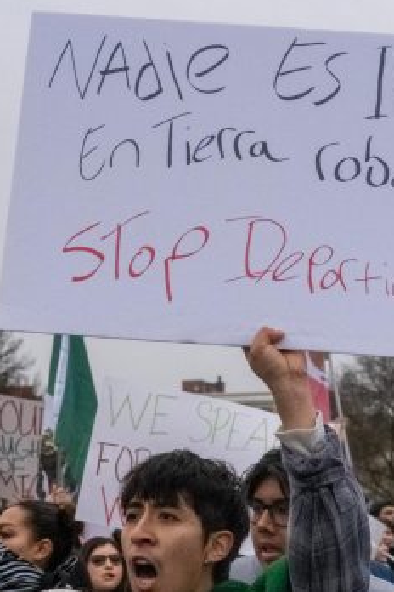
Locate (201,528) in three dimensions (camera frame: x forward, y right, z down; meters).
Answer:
(2.78, 0.01, 0.42)

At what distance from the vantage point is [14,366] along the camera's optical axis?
50.6 meters

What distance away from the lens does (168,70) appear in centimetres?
328

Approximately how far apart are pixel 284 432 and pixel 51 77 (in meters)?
1.15

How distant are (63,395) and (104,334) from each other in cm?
745

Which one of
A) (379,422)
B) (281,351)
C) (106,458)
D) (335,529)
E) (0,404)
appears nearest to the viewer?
(335,529)

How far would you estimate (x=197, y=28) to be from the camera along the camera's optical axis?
330 cm

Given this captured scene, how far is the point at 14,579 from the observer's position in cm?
530

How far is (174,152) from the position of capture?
3216mm

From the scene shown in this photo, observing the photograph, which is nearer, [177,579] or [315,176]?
[177,579]

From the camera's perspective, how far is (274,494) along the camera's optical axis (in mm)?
3528

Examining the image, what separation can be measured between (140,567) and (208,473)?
0.24 metres

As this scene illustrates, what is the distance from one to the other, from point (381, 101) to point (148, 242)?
1.88 ft

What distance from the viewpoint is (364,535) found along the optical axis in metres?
2.48

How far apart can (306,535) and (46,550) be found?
3483 millimetres

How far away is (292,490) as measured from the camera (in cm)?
248

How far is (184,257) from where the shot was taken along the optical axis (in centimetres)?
312

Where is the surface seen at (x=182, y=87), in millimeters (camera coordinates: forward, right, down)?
(3274, -31, -441)

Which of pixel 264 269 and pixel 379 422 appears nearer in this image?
pixel 264 269

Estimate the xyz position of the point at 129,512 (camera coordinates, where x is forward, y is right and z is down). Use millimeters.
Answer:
(2833, -124, 400)

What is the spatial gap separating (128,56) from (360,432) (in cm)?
5649

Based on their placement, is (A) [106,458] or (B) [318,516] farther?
(A) [106,458]

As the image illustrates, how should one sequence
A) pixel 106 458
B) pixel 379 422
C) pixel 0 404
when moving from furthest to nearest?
pixel 379 422 → pixel 0 404 → pixel 106 458
